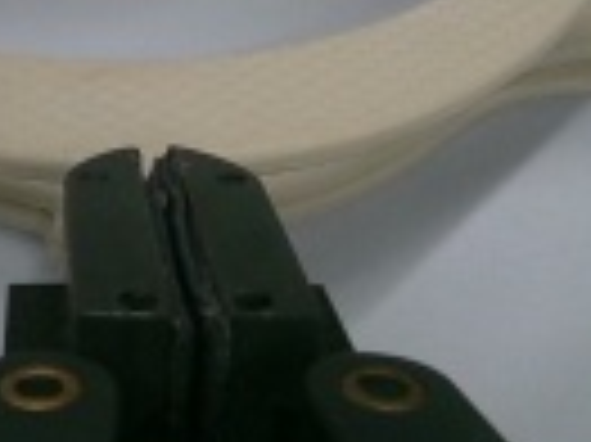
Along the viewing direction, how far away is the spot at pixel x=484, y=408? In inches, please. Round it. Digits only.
6
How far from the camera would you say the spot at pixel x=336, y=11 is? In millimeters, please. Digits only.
180
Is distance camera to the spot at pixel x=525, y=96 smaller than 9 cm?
no
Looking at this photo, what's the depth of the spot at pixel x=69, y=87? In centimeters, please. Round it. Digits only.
11
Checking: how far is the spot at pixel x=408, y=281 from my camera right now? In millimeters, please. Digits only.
162
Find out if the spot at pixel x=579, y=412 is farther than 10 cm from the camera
yes
